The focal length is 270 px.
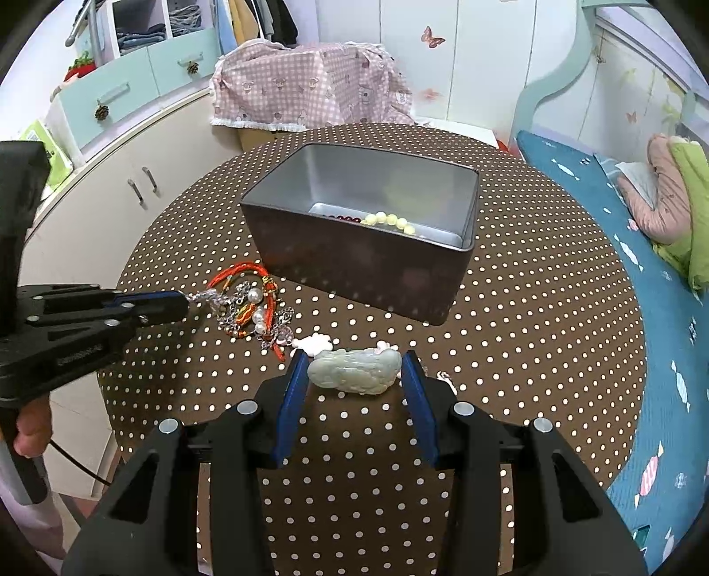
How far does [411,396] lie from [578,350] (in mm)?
155

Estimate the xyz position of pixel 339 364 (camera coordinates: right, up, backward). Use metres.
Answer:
(-0.006, -0.034, -0.118)

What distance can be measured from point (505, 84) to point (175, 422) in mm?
1647

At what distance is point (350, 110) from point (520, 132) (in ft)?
3.05

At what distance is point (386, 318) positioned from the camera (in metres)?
0.18

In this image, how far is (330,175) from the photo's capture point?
226 mm

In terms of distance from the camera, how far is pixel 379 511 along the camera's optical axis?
10.7 cm

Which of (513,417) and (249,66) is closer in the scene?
(513,417)

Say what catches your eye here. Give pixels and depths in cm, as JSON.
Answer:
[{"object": "pink checked cloth", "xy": [306, 84], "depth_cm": 71.7}, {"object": "pale green carved jade pendant", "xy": [355, 371], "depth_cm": 11.8}, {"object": "small white flower-shaped charm", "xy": [315, 342], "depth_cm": 16.4}]

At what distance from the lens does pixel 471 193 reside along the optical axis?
0.594ft

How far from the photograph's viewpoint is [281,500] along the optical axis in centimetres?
11.1

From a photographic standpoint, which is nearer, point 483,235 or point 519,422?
point 519,422

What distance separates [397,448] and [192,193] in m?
0.37

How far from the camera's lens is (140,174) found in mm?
627

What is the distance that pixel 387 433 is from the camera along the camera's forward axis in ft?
0.44

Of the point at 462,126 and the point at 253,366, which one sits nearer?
the point at 253,366

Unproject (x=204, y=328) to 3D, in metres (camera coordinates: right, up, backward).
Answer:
(-0.110, -0.029, -0.181)

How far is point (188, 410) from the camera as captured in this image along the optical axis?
0.14 meters
